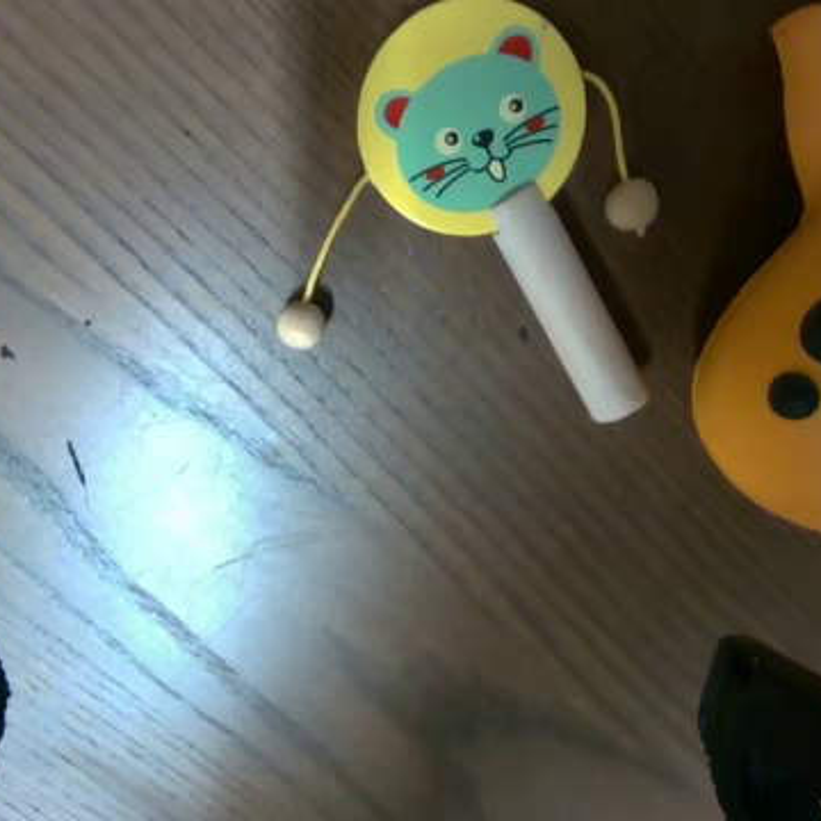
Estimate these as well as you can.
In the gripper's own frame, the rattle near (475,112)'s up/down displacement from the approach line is 59 mm up.
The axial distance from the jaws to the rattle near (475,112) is 106 mm.
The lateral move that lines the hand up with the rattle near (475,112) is 31 mm to the right.
